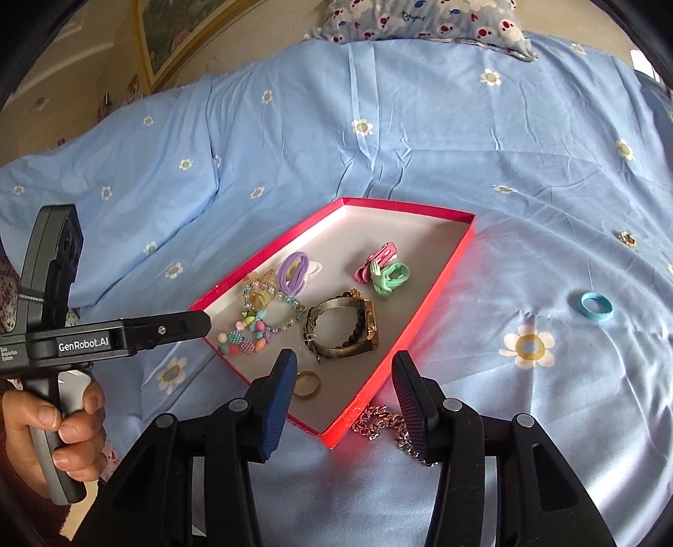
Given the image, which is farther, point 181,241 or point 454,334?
point 181,241

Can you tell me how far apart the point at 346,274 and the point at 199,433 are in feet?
0.75

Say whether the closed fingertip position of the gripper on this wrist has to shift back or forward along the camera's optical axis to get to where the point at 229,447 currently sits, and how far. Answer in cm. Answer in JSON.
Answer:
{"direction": "back", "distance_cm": 7.3}

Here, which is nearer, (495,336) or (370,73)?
(495,336)

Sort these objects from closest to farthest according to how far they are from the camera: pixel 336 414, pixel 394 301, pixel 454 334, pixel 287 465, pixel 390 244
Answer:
pixel 287 465, pixel 336 414, pixel 454 334, pixel 394 301, pixel 390 244

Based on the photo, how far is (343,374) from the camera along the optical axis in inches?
7.11

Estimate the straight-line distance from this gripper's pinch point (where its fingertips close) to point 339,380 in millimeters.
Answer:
56

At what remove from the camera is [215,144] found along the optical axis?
28.33 inches

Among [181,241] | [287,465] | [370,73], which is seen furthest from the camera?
[181,241]

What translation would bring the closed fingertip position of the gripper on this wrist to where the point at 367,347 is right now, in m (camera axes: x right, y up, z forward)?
(0.018, -0.007, 0.058)

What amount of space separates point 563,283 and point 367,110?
51.5cm

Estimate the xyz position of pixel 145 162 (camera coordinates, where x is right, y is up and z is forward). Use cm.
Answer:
(-66.5, 42.6, 60.7)

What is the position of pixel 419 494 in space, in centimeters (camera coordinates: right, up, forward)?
(4.0, -10.7, 9.8)

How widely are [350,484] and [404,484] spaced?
3.0 cm

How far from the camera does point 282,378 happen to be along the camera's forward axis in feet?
0.30

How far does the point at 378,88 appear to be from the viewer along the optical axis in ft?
1.49

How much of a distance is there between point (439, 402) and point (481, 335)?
12.4 centimetres

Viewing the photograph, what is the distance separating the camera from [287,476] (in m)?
0.12

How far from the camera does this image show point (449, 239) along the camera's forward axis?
282 millimetres

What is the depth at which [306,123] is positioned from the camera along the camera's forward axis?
1.783ft

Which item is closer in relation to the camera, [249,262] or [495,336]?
[495,336]

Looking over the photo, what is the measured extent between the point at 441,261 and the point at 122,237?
0.77m

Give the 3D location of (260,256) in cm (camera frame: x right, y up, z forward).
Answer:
(-10.1, 4.0, 31.0)

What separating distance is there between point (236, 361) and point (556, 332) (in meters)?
0.28

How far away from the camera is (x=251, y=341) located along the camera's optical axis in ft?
0.71

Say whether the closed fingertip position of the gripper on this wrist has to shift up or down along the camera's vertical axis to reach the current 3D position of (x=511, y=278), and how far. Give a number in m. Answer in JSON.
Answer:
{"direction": "up", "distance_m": 0.046}

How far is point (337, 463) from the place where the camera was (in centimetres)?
12.6
